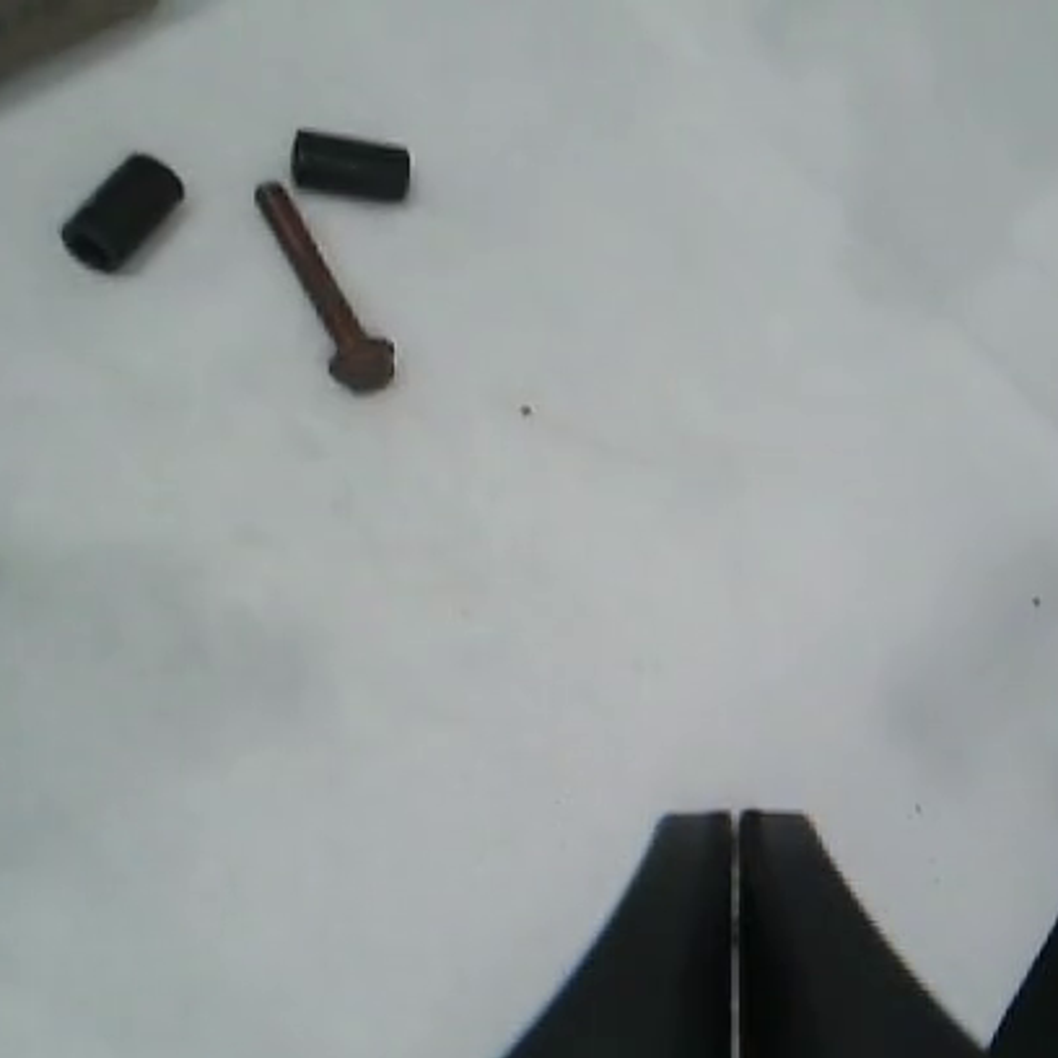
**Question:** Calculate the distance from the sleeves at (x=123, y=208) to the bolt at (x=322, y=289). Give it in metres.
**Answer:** ~0.056 metres

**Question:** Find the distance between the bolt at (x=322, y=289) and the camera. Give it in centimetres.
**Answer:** ~38.6 centimetres

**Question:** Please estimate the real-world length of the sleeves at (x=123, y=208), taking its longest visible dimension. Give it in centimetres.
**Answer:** ~3.6 centimetres

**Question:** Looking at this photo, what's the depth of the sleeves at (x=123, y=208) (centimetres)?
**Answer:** ~36.2 centimetres

